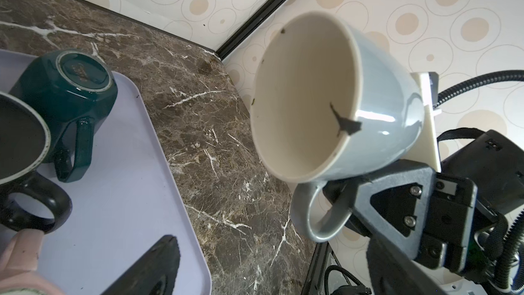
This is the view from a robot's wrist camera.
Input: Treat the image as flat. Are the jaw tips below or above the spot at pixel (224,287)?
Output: Above.
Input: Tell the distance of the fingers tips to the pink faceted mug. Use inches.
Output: 6.0
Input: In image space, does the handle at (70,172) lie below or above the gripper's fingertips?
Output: Above.
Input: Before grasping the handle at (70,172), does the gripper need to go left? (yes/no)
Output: Yes.
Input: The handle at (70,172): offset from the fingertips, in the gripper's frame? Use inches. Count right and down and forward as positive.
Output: -8.3, 2.2, 4.8
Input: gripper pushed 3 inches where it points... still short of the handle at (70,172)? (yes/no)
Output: Yes.
